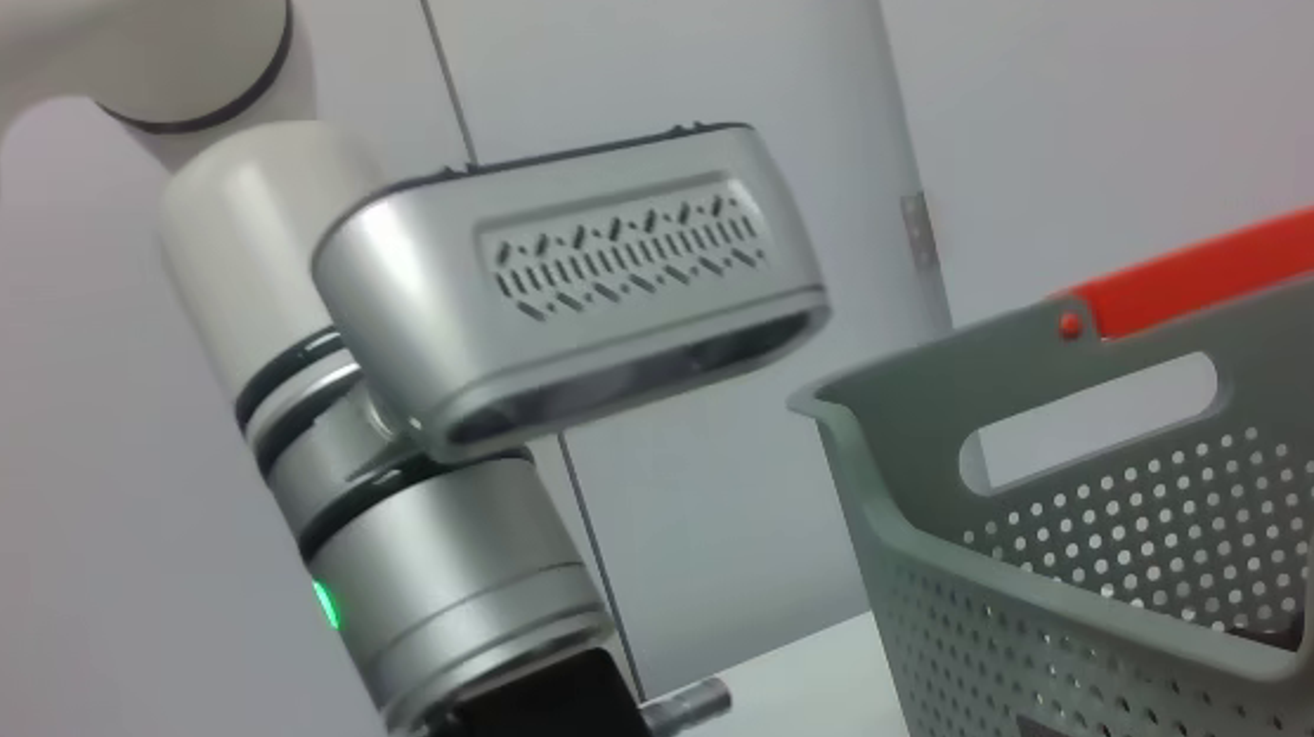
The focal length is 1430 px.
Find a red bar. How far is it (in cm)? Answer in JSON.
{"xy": [1230, 277], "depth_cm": 55.3}
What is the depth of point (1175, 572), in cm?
57.1
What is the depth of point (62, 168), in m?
0.768
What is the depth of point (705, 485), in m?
0.891
